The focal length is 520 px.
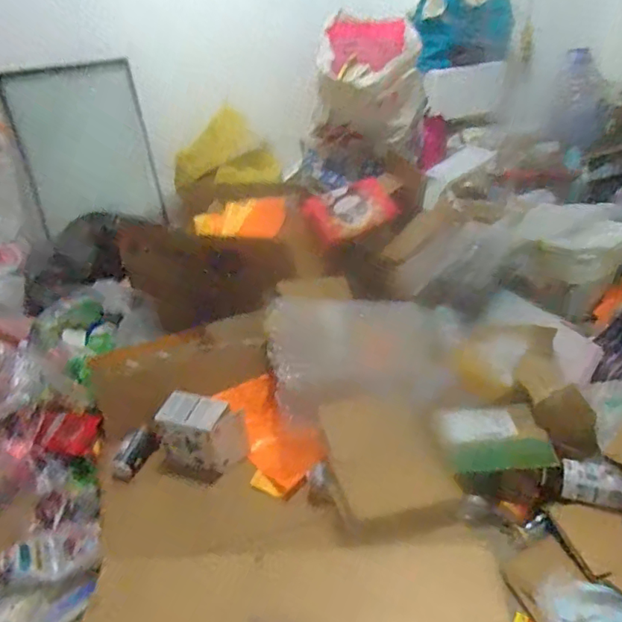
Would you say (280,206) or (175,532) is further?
(280,206)

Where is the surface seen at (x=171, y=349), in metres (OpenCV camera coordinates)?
(-0.338, 0.093, 1.266)

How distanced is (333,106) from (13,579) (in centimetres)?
168.9

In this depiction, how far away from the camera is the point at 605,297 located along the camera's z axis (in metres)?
1.582

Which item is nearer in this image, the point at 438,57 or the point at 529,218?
the point at 529,218

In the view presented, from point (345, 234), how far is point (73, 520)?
932 mm

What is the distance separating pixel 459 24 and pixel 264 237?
1.695 metres

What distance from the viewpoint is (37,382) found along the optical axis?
51.85 inches

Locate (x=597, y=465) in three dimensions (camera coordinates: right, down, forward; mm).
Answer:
(521, 280, 951)

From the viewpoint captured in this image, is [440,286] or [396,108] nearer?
[440,286]

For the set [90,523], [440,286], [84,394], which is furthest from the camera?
[440,286]

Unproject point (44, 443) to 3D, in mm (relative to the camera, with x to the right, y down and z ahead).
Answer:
(-619, 307, 1216)

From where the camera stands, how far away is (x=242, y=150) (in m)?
2.036

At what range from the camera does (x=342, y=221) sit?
4.724ft

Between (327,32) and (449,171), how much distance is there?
71.9 cm

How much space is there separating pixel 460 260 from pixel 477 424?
1.734 feet

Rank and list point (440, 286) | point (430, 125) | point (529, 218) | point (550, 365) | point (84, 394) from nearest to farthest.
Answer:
point (550, 365) < point (84, 394) < point (440, 286) < point (529, 218) < point (430, 125)

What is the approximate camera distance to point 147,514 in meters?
1.116

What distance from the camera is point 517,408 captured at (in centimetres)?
108.9

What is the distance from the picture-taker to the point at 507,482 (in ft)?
3.329

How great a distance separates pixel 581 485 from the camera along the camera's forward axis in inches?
37.62

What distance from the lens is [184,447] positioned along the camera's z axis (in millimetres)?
1120

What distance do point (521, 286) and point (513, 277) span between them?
3.3 centimetres
